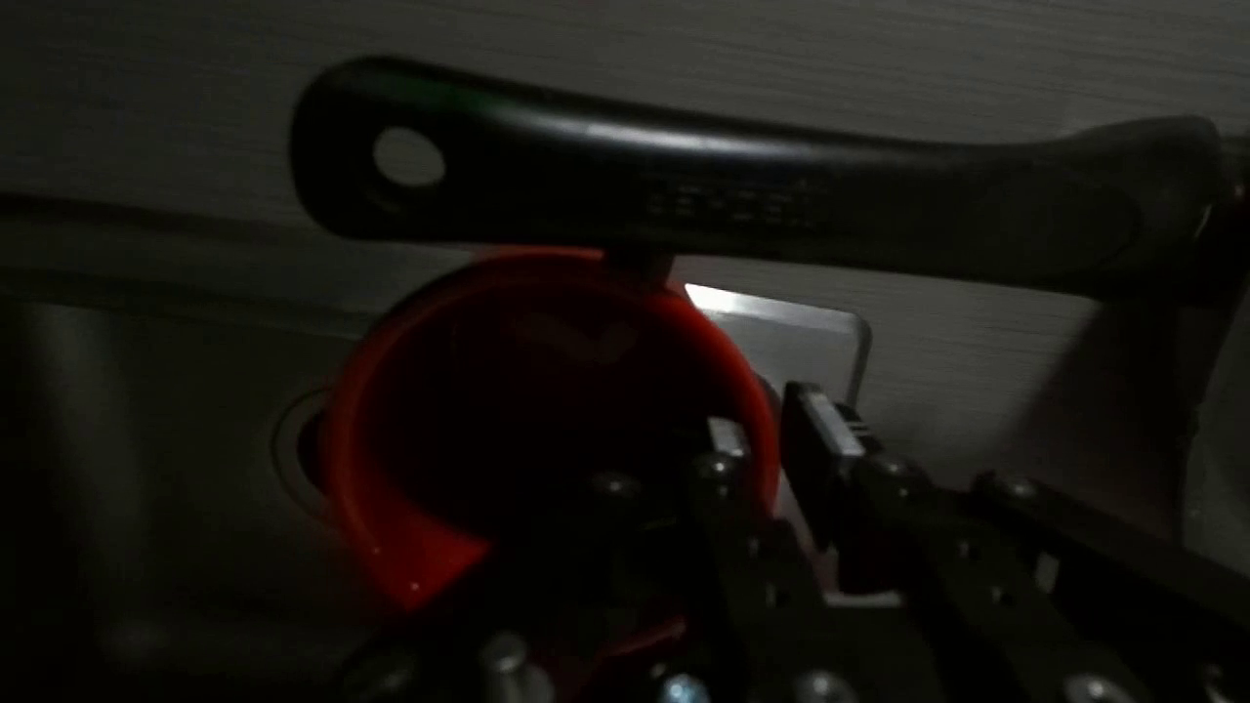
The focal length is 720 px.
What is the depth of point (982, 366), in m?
0.227
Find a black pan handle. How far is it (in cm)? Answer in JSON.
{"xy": [732, 186], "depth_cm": 12.3}
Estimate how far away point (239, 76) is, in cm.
19.2
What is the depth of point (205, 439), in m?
0.424
